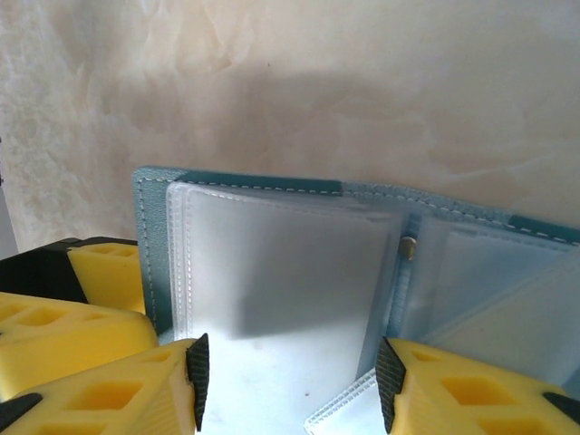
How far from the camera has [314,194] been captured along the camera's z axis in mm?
105

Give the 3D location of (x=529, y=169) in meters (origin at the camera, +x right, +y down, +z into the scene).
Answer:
(0.051, -0.011, 0.075)

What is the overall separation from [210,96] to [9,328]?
3.95 inches

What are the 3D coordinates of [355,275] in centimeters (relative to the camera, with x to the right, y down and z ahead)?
(1.8, 1.5, 9.6)

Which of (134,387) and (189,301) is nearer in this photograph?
(134,387)

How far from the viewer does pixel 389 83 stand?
0.300 ft

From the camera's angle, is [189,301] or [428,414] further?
[189,301]

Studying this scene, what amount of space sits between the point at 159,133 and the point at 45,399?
0.133m

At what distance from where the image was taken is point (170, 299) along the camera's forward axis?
119 mm

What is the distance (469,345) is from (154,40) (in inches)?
6.61

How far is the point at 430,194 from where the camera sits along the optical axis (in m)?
0.090

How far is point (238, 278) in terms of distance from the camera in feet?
0.355

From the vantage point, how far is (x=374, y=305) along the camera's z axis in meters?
0.097

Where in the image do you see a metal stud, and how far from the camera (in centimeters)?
(409, 246), 9.1 centimeters

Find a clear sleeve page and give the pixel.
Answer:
(281,272)

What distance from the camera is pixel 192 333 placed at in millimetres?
121

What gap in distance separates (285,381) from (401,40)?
10.6cm

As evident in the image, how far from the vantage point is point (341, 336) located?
0.340ft

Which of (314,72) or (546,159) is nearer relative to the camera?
(546,159)
